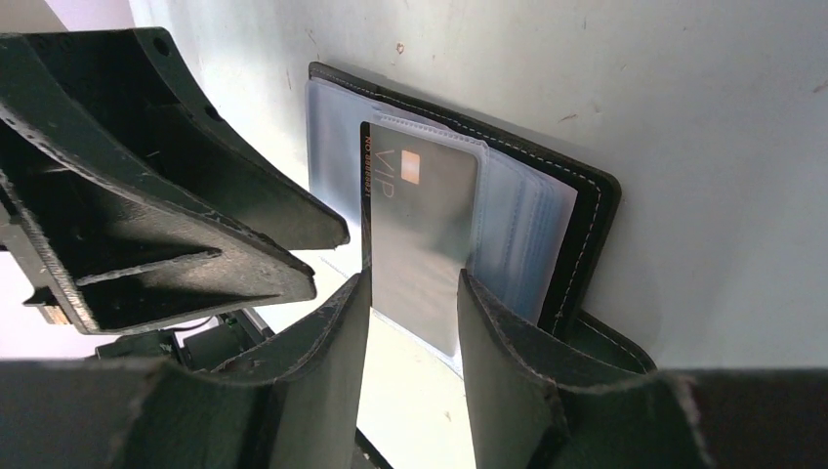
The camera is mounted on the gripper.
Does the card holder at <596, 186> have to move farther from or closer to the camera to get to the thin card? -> farther
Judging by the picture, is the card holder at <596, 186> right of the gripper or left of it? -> right
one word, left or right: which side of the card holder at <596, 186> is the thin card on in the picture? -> left
